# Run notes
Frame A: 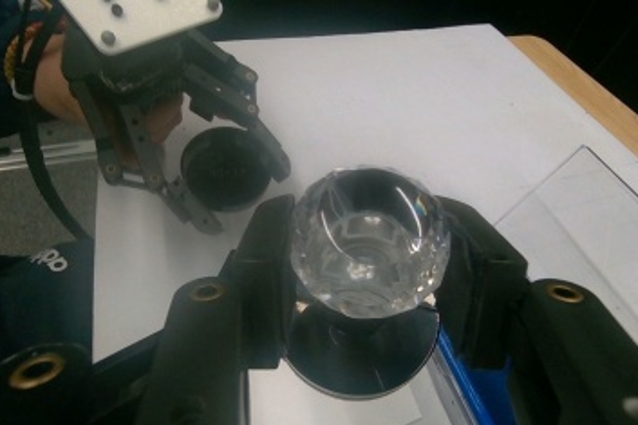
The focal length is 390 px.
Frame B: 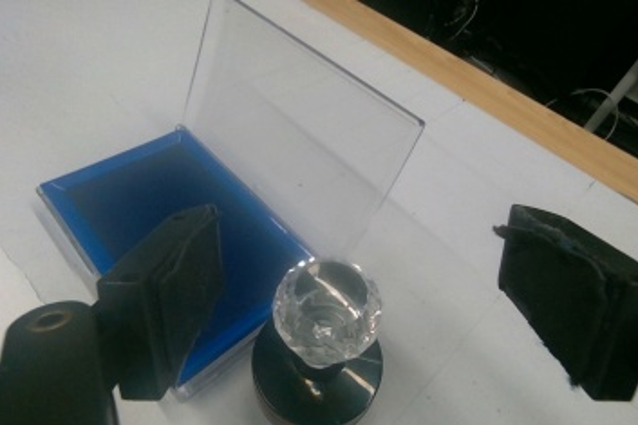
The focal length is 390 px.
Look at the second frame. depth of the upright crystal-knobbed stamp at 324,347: 11.6 cm.
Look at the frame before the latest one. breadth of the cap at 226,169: 5.2 cm.
